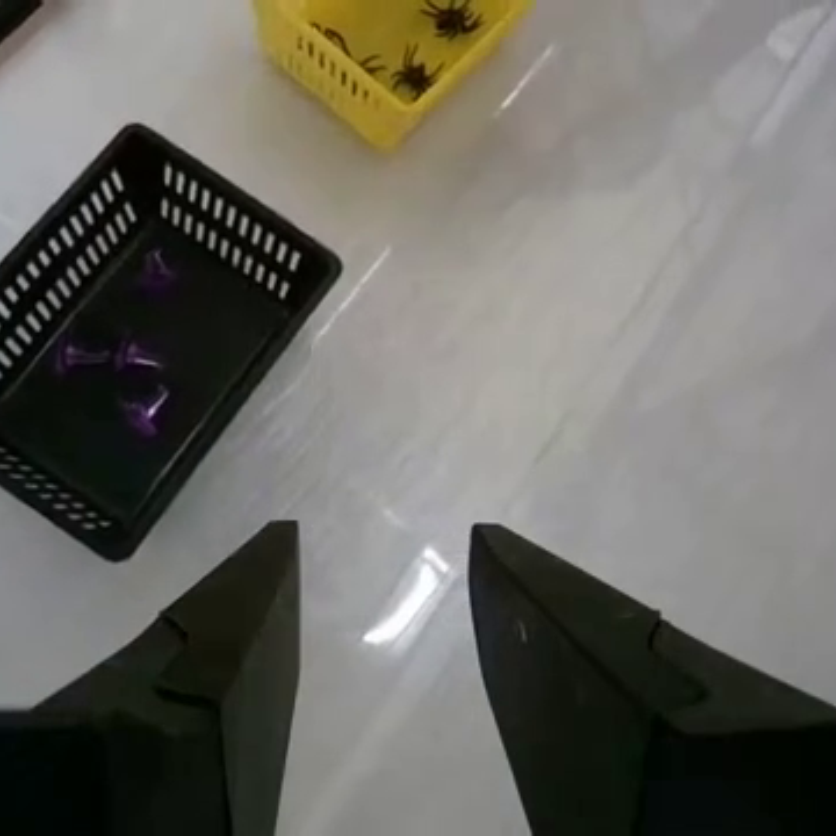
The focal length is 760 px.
Looking at the image, how far left or right of the fingertips is the black basket at (12, 349)? Tell me briefly. Something like 145 millimetres left.
Find the distance between the black basket at (12, 349) and the camera. Tell me briefly. 328 millimetres or so.
